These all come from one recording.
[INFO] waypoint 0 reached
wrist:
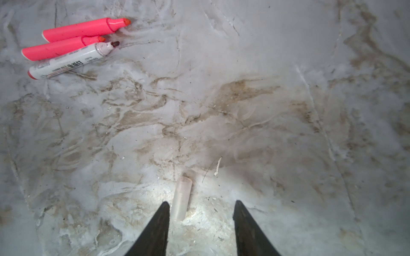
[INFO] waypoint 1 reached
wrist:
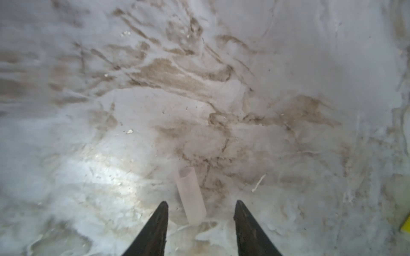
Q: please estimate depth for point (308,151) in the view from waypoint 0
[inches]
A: 5 inches
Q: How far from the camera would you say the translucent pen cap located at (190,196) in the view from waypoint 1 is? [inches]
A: 4 inches
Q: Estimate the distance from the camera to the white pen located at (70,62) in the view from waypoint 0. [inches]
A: 7 inches
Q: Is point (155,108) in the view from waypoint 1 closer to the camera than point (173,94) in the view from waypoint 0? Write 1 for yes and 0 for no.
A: 1
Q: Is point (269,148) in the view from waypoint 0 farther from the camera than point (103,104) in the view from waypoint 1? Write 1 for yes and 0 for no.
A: 1
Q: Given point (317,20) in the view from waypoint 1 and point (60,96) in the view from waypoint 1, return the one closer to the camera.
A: Point (60,96) in the view from waypoint 1
